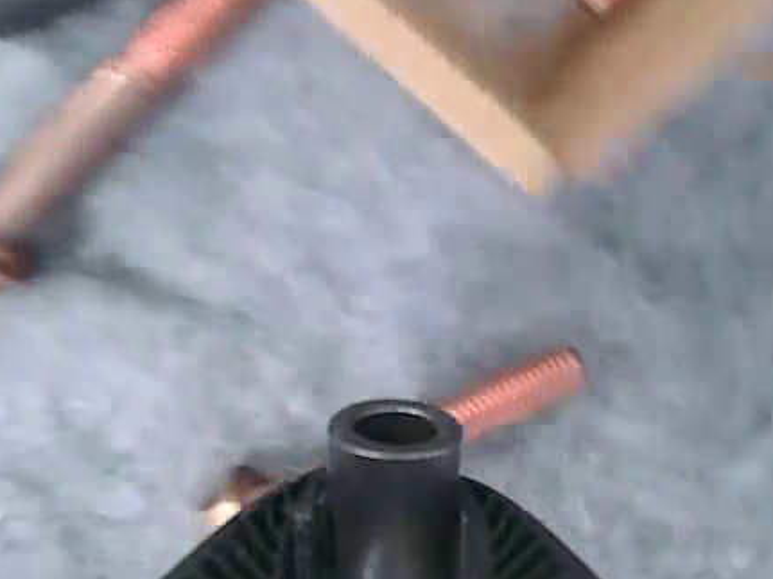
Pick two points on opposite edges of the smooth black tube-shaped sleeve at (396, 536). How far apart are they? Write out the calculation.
Actual span ≈ 1.7 cm
Opposite edges: (333, 534), (453, 538)
Span in the image = √((453 - 333)² + (538 - 534)²) = 120 px
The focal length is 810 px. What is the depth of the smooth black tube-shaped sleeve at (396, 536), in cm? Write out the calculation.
Depth = focal length × actual span / span in the image = 810 × 1.7 / 120 = 11.5 cm
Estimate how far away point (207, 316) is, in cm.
14.6
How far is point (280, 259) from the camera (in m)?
0.143
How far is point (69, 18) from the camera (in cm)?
13.2
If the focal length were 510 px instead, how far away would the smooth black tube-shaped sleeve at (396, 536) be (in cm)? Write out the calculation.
Depth = focal length × actual span / span in the image = 510 × 1.7 / 120 = 7.2 cm
